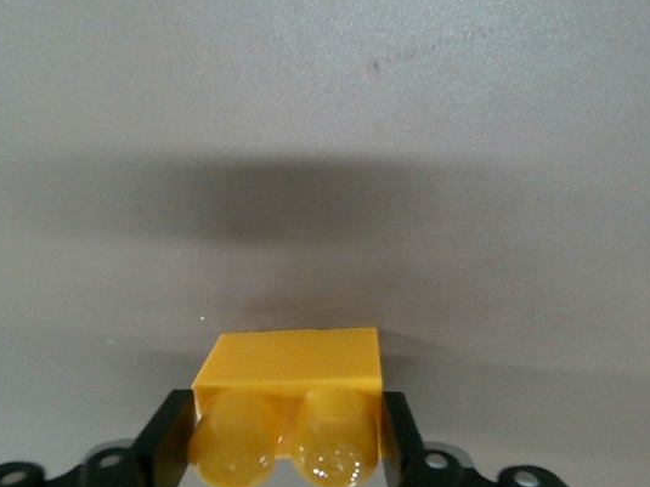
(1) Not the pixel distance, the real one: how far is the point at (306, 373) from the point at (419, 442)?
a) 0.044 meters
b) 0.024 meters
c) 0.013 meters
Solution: a)
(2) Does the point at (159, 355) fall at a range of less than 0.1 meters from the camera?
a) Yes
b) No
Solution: b)
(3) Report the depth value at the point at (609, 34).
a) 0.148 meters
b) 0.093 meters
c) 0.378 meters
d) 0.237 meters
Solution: a)
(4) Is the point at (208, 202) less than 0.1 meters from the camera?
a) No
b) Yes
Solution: a)
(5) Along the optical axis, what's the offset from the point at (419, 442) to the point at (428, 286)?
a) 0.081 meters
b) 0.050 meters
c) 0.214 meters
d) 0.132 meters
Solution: b)
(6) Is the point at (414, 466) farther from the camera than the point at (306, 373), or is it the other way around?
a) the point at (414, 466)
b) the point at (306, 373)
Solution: b)
